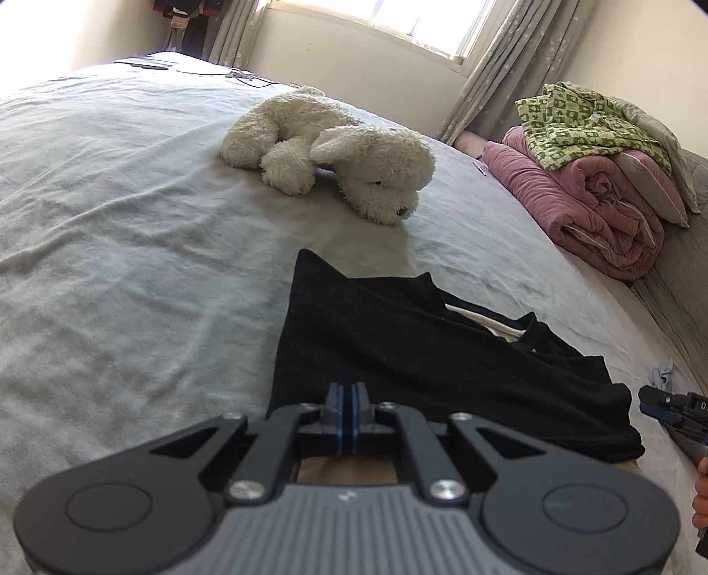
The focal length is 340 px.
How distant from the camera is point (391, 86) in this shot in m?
1.974

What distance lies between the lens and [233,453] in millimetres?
75

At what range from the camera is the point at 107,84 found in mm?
571

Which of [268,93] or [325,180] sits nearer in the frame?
[325,180]

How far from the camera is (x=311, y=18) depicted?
1709mm

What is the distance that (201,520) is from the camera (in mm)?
45

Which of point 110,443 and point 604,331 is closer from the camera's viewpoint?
point 110,443

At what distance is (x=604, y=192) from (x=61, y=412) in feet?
3.640

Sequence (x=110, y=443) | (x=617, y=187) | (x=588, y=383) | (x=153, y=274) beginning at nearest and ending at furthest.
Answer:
(x=110, y=443)
(x=153, y=274)
(x=588, y=383)
(x=617, y=187)

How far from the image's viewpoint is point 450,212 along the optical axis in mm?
555

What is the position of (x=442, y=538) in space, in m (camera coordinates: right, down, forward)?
(0.015, 0.041, 0.044)

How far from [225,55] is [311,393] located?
2.338 m

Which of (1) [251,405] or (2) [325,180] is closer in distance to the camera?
(1) [251,405]

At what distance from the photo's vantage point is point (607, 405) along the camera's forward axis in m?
0.258

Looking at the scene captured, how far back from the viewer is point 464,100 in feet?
6.131

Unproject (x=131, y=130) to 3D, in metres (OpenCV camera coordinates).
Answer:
(-0.318, -0.234, 0.380)

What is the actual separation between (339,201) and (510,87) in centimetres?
212.4

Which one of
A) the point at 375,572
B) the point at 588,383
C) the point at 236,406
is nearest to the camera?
the point at 375,572

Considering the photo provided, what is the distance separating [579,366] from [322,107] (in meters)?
0.447

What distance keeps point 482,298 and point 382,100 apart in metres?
2.090

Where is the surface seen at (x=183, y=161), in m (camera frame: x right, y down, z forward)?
(-0.196, -0.149, 0.344)

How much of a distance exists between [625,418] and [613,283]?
72.6cm

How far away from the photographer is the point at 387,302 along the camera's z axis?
0.835 ft
